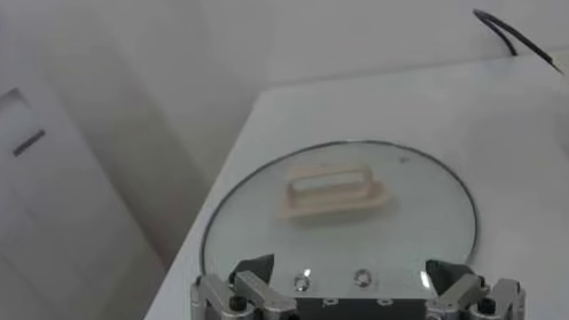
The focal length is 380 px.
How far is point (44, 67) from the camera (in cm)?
68.9
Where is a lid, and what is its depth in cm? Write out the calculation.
Location: (356, 209)
Opposite edges: (210, 219), (476, 219)
Span in the image = 476 - 210 = 266 px
Real span ≈ 28.2 cm
Distance from the camera = focal length · real span / span in the image = 380 · 28.2 / 266 = 40.3 cm
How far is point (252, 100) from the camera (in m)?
0.72
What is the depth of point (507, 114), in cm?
51.3
